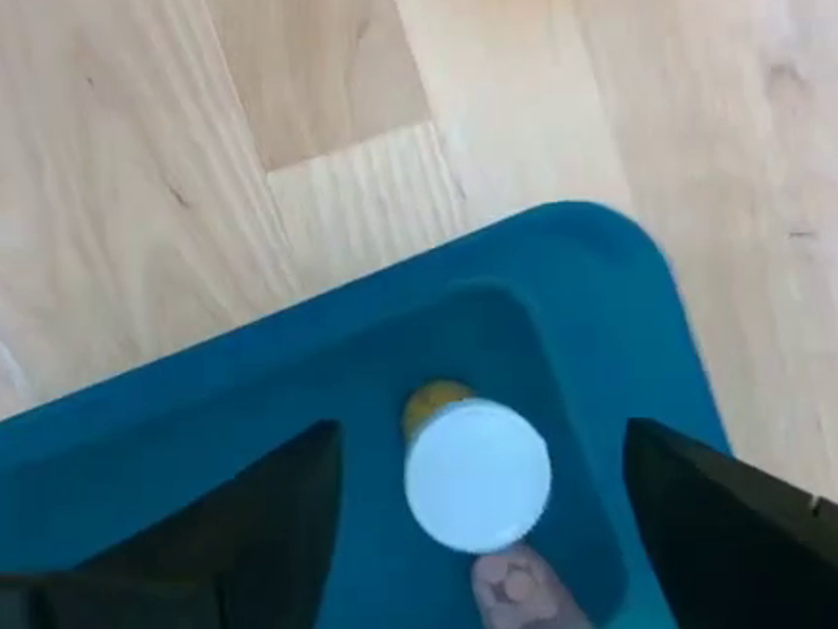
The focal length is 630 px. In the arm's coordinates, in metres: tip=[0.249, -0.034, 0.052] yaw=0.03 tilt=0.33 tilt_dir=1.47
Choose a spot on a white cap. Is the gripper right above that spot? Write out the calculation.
White cap: pixel (477, 454)
Where the gripper would land: (482, 441)
Gap right in the image ≈ -0.001 m
Gap up in the image ≈ -0.002 m
Image right, in the arm's axes = (cos(yaw), sin(yaw)) = (cos(0.03), sin(0.03)) = (1.000, 0.030)
Image up, in the arm's axes = (-sin(yaw), cos(yaw)) = (-0.030, 1.000)
Move = gap right × image right + gap up × image up = -0.001 × (1.000, 0.030) + (-0.002) × (-0.030, 1.000) = (-0.001, -0.002) m
New position = tip + move = (0.249, -0.034) + (-0.001, -0.002) = (0.248, -0.036) m
Length of the move = √((-0.001)² + (-0.002)²) = 0.002 m
Lined up (within 0.02 m)? 0.002 < 0.02, so yes
